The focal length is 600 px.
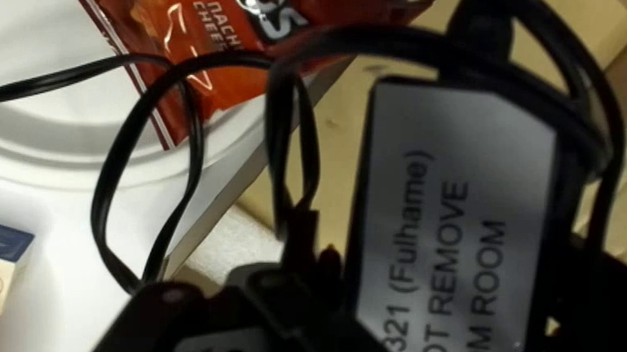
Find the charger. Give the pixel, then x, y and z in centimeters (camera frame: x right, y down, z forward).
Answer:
(457, 222), at (3.2, 1.1, 13.5)

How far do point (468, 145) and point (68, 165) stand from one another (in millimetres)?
212

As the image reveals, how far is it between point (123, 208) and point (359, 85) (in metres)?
0.135

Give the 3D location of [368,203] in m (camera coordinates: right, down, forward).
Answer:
(0.012, 0.006, 0.135)

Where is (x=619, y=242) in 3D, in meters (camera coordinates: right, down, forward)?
(0.150, 0.033, 0.294)

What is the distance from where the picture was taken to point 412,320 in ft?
0.445

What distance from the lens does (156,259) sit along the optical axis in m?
0.310

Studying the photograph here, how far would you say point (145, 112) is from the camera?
26.1 centimetres

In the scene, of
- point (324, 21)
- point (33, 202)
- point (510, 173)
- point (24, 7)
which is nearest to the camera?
point (510, 173)

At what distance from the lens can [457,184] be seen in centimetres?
13.4

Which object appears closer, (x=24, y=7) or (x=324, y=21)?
(x=324, y=21)

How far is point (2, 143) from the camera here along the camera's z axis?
27.7cm

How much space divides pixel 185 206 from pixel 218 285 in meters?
0.045

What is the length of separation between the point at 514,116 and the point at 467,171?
0.016 meters

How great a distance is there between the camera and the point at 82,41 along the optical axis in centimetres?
27.7

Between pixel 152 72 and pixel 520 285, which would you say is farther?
pixel 152 72

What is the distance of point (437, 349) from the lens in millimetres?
136

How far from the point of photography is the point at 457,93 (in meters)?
0.131
